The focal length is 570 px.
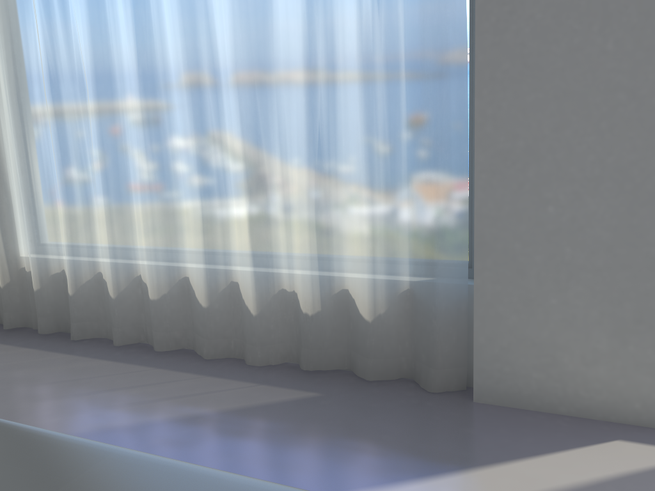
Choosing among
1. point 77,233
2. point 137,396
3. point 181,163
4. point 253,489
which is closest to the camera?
point 253,489

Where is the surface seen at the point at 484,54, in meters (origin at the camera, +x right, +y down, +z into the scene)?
(0.62, -0.76, 2.24)

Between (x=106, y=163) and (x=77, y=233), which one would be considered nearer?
(x=106, y=163)

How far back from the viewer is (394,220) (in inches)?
103

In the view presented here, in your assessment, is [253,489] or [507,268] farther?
[507,268]

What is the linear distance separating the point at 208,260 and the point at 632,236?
200cm

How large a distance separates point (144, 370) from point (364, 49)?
1.99 m

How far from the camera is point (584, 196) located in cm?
219

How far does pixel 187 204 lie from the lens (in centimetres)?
308

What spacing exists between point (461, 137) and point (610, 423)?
1322 mm

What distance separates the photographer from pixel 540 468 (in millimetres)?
2013

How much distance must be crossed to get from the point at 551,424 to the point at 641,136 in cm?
118

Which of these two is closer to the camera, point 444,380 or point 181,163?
point 444,380

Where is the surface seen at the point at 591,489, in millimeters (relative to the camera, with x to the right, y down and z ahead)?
(878, 810, 1882)

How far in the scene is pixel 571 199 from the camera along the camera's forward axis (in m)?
2.21

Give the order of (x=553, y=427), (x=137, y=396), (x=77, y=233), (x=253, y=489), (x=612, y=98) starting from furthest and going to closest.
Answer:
(x=77, y=233)
(x=137, y=396)
(x=553, y=427)
(x=612, y=98)
(x=253, y=489)

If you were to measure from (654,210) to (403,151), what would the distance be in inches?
40.4

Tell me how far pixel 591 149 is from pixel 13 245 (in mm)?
3441

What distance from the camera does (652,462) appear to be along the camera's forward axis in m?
2.02

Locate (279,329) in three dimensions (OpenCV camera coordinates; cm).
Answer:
(-25, 44, 299)

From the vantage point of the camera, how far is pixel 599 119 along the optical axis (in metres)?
2.12

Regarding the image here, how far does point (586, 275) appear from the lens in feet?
7.36

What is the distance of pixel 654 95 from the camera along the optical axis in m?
2.04
